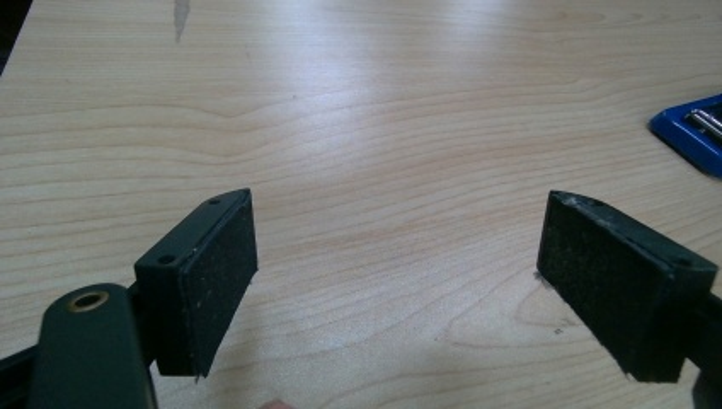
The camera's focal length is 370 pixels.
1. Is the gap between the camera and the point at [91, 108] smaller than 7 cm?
No.
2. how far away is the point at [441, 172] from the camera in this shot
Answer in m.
Approx. 0.165 m.
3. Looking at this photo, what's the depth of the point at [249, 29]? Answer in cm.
Approx. 21.5 cm.
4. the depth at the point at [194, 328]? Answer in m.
Approx. 0.065 m.
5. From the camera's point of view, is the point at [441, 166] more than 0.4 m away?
No.
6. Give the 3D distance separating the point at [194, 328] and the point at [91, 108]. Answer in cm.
Approx. 14.0 cm.
